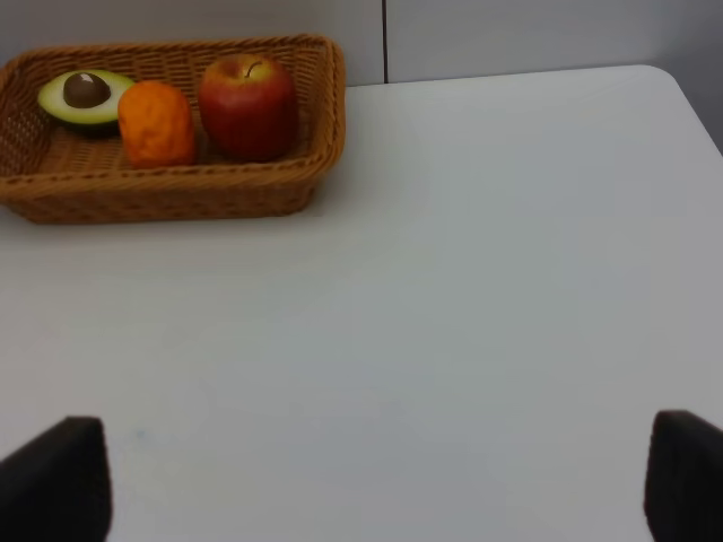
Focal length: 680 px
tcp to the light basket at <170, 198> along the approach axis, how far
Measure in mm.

403mm

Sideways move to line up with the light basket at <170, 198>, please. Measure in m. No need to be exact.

left 0.15m

